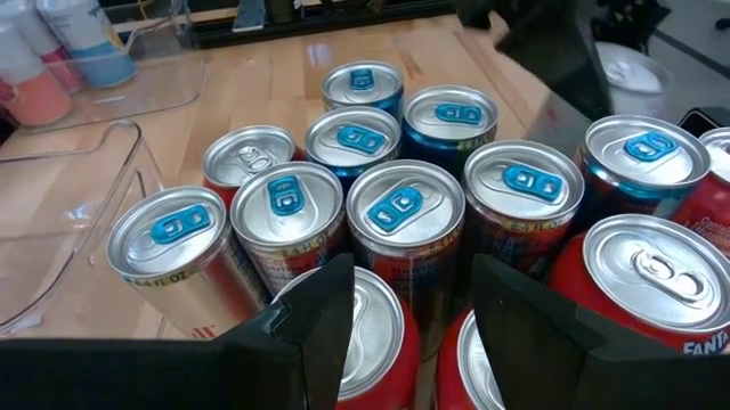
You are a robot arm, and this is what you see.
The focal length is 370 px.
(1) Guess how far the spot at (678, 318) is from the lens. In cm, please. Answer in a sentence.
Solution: That's 13.8 cm.
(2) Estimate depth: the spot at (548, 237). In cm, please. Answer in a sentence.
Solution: I'd estimate 16.5 cm.
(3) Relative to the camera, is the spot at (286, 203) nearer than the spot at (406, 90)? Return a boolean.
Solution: true
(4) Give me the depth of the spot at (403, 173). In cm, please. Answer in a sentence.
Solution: That's 17.1 cm.
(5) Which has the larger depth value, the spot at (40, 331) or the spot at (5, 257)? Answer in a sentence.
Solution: I'd go with the spot at (5, 257).
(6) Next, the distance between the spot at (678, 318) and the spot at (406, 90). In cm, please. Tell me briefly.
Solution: Roughly 38.6 cm.
